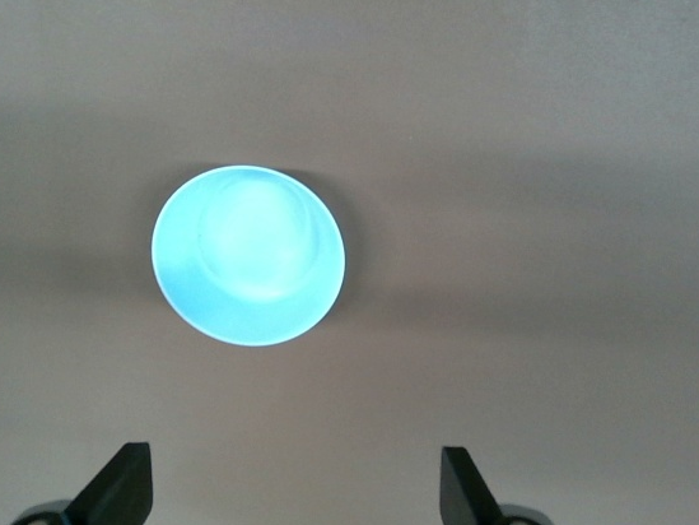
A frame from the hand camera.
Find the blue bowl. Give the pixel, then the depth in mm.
(248,254), 343 mm
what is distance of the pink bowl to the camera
no pink bowl in this image
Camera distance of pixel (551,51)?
307 mm
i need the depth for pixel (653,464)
428 mm
